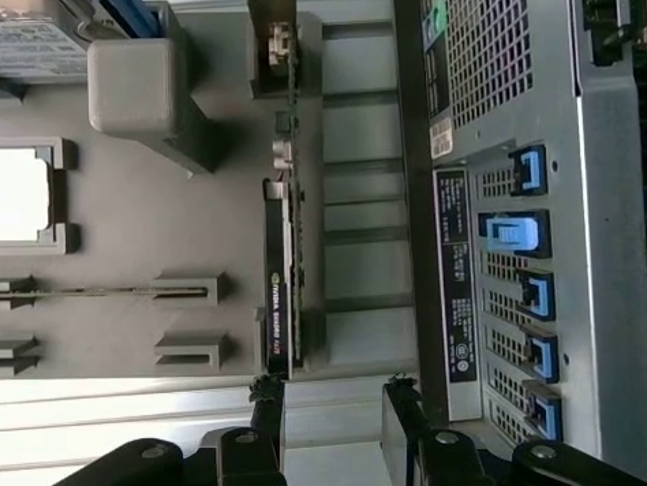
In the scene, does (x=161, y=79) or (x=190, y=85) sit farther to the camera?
(x=190, y=85)

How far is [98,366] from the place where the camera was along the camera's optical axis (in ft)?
1.002

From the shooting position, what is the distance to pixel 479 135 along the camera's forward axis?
0.225 meters

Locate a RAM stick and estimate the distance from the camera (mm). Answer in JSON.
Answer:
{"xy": [74, 294], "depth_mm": 285}

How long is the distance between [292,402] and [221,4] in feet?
0.776

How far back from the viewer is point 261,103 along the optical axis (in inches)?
12.03

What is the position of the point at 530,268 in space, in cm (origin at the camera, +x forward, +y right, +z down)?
(18.7, 7.1, 0.9)

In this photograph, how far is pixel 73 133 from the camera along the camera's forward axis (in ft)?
0.986

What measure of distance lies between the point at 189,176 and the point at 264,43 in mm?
92

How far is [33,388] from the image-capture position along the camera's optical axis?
0.312 meters

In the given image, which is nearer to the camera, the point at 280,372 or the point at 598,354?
the point at 598,354

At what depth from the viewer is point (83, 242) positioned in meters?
0.303

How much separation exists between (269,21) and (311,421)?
22.2 cm

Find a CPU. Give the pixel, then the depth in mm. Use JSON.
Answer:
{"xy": [8, 197], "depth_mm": 284}

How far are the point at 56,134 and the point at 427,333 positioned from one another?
239mm

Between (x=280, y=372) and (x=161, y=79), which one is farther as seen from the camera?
(x=280, y=372)

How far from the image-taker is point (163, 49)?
0.542 feet

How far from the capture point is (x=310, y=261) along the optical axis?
1.018 feet

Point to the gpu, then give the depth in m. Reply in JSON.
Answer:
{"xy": [283, 255], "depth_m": 0.235}

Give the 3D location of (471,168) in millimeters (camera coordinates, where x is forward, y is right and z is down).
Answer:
(295, 80, -40)
